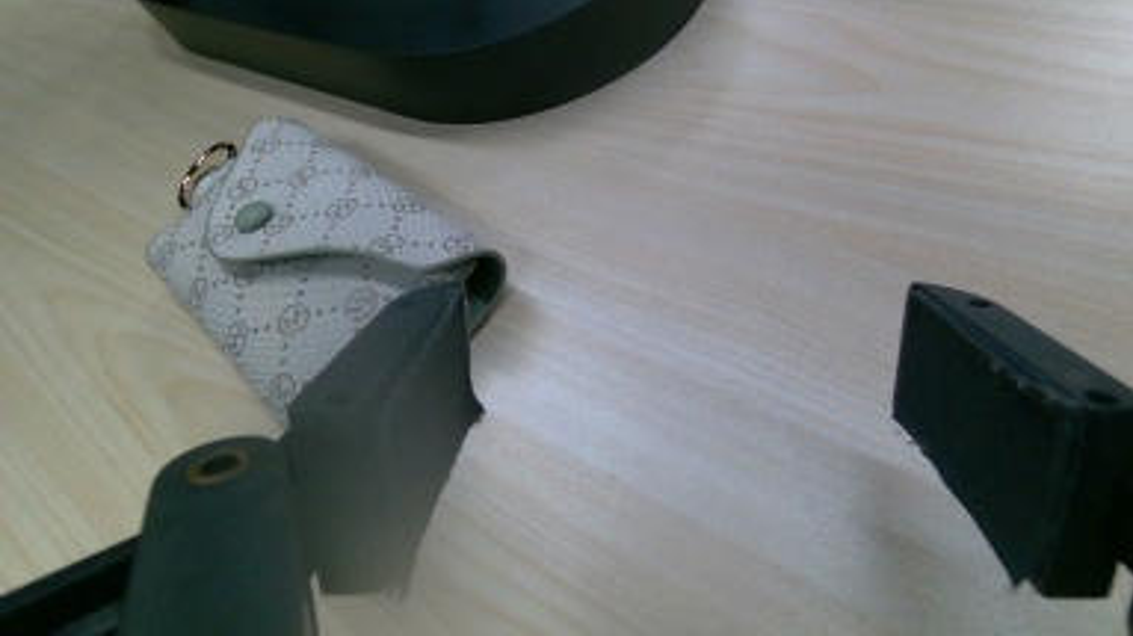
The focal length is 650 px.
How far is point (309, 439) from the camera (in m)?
0.065
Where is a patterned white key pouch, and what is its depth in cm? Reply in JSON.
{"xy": [303, 241], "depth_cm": 16.3}
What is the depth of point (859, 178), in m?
0.169
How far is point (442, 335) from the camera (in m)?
0.087
